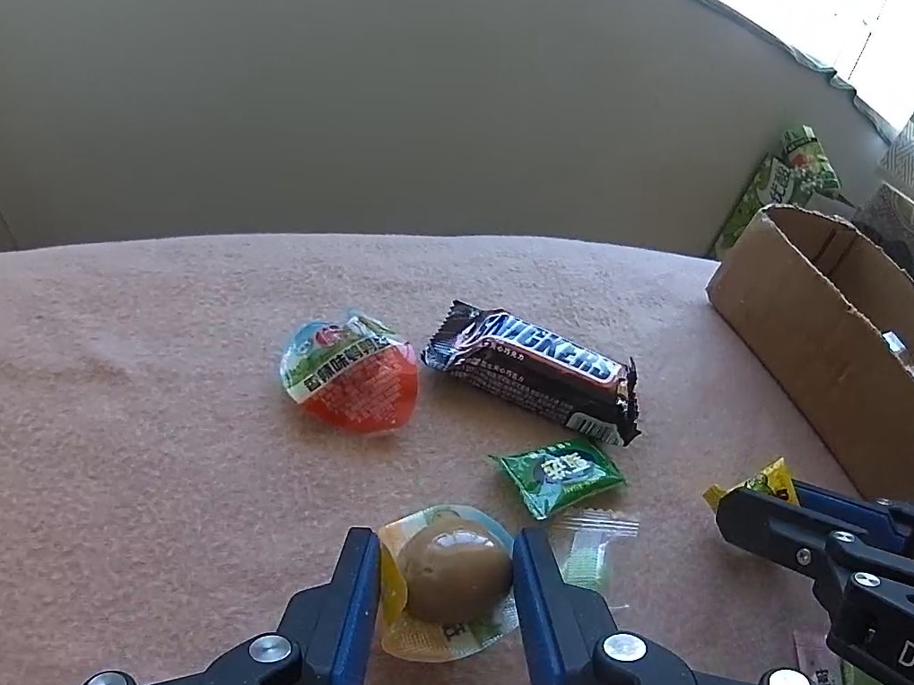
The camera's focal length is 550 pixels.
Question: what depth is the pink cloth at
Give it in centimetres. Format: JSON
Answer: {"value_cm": 12.1}

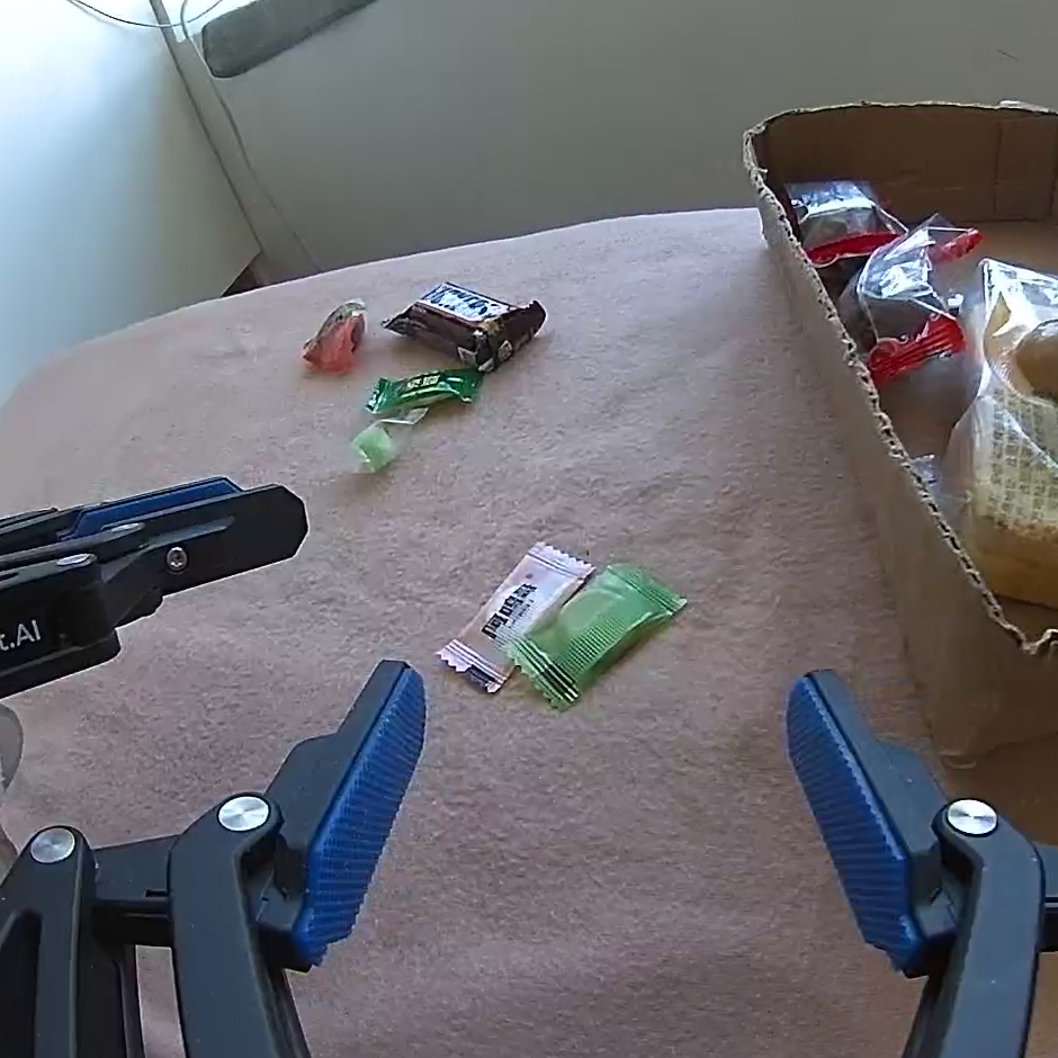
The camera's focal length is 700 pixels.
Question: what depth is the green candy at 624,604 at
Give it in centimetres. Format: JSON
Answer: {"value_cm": 18.9}

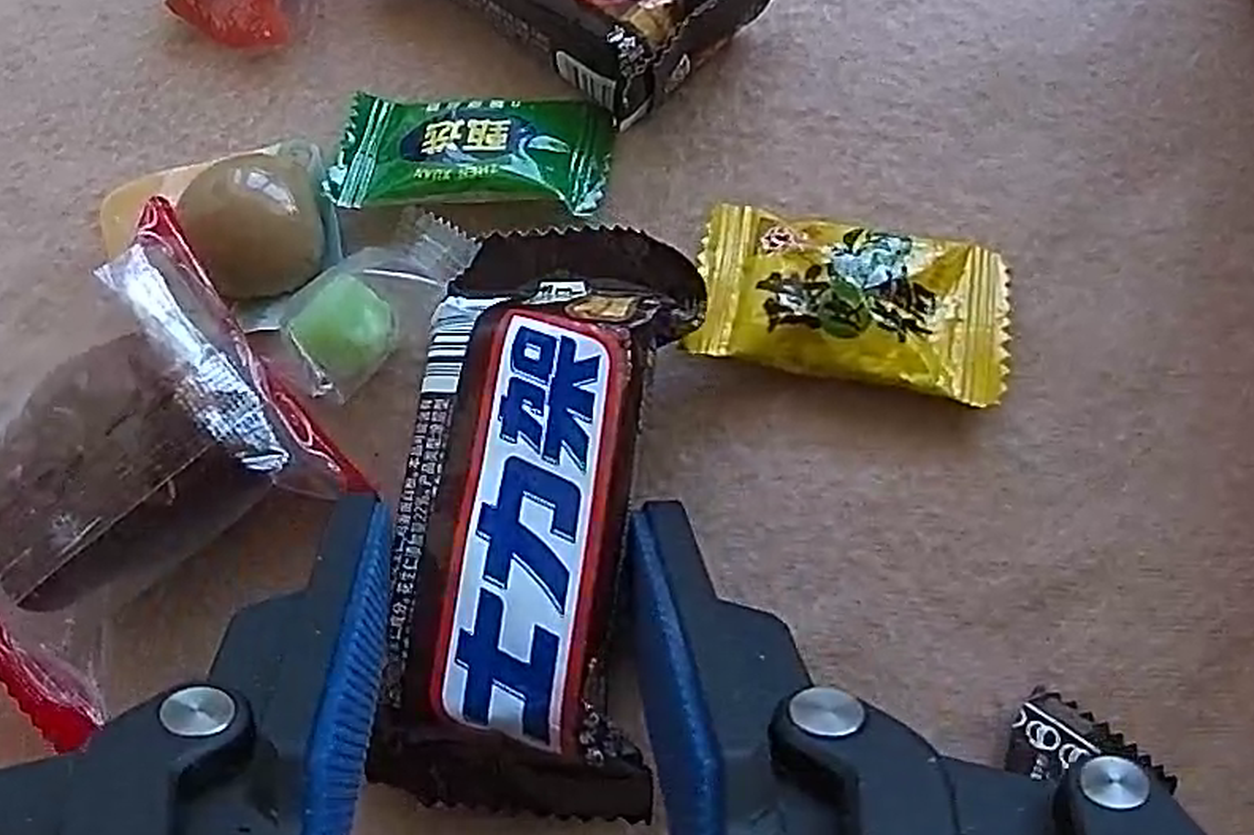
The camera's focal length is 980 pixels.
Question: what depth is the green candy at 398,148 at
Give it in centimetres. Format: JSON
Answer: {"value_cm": 16.5}

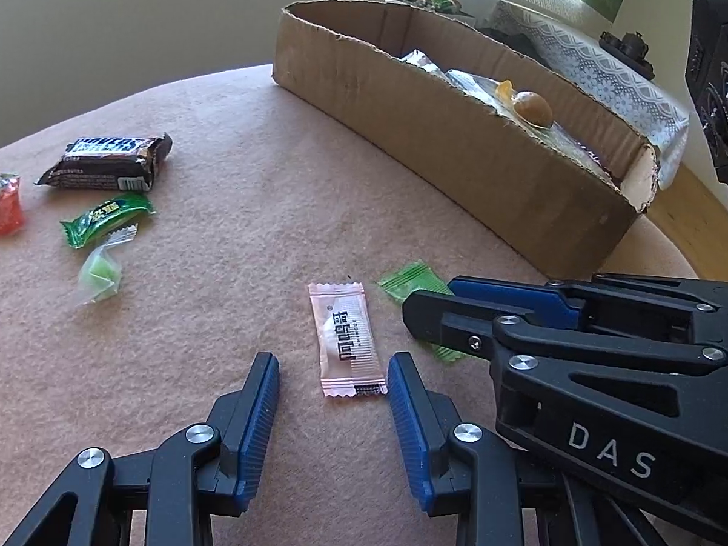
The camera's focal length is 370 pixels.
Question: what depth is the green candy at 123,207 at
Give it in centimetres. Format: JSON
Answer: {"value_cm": 15.1}

